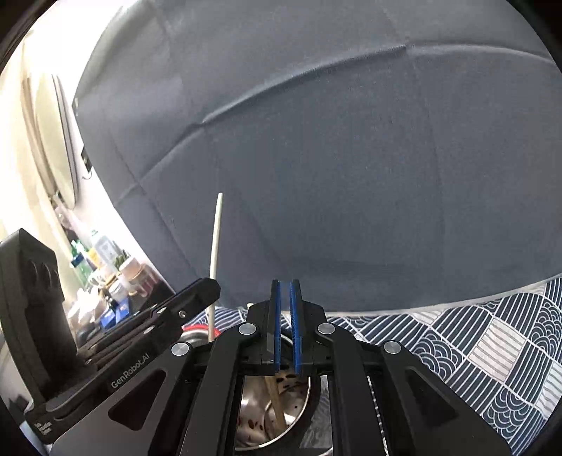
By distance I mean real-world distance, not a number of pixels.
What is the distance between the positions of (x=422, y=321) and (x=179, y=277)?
483 millimetres

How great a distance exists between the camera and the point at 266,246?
0.907 feet

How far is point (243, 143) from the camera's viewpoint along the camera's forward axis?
0.20 metres

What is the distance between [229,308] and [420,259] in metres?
0.37

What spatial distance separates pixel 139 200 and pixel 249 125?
0.904ft

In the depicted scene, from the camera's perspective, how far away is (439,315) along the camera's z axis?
0.23 meters

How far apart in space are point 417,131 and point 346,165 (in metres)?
0.07

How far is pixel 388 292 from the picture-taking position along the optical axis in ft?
0.83

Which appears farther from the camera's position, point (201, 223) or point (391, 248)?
point (201, 223)

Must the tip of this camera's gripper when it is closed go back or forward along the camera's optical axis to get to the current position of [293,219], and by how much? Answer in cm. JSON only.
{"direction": "forward", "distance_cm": 10.7}

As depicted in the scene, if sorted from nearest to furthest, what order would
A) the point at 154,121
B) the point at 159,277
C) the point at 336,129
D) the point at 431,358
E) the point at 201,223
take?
1. the point at 336,129
2. the point at 431,358
3. the point at 154,121
4. the point at 201,223
5. the point at 159,277

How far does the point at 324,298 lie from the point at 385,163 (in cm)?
21.2

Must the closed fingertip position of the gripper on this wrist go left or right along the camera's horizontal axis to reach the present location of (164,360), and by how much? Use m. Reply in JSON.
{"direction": "left", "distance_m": 0.040}

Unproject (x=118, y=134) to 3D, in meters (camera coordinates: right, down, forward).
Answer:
(-0.268, -0.165, 0.255)

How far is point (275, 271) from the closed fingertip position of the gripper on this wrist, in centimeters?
17.3

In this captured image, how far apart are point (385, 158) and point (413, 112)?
4.9cm

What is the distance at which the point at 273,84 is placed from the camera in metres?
0.15

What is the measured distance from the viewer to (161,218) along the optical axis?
334mm

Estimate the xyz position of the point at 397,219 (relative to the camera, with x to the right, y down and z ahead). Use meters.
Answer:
(0.115, -0.014, 0.190)

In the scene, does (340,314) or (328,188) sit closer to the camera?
(328,188)

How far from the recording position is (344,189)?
7.63 inches

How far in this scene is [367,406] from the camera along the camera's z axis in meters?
0.04

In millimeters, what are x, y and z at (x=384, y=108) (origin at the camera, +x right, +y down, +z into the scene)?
(83, -99, 136)

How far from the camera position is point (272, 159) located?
0.659 feet

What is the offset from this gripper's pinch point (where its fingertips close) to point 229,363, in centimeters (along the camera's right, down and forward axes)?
(-1.8, 0.5, -7.0)

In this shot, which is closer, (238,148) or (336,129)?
(336,129)

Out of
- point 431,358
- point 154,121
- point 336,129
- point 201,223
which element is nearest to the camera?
point 336,129
